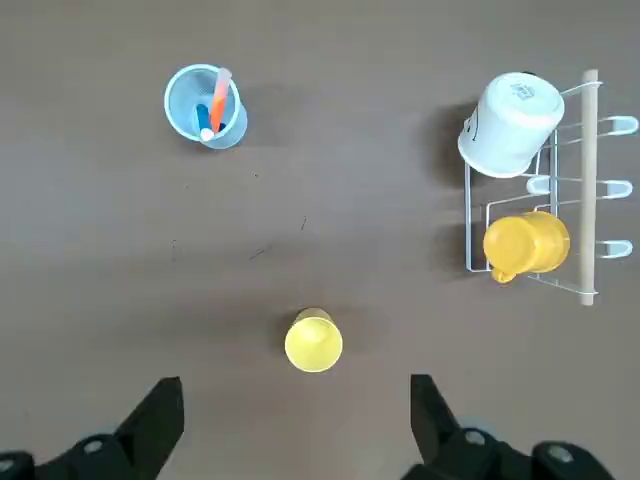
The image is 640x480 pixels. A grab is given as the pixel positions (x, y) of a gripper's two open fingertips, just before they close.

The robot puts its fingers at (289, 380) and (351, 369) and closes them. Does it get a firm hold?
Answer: No

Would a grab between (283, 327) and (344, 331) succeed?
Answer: Yes

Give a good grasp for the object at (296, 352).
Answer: [[282, 333], [345, 334]]

